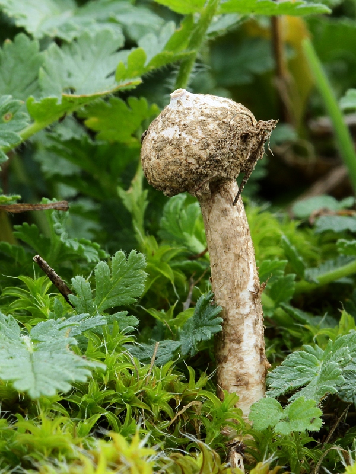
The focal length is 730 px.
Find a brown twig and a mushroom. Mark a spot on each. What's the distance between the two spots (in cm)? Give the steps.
Brown twig: pixel (54, 278), depth ≈ 8.4 cm
Mushroom: pixel (210, 176), depth ≈ 7.9 cm
Difference across the image ≈ 2.1 cm
Depth difference = 8.4 − 7.9 = 0.5 cm
Distance = √(difference across the image² + depth difference²) = √(2.1² + 0.5²) = 2.2 cm
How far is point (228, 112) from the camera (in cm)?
7.9
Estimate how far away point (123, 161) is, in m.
0.113
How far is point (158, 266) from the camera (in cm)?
9.5
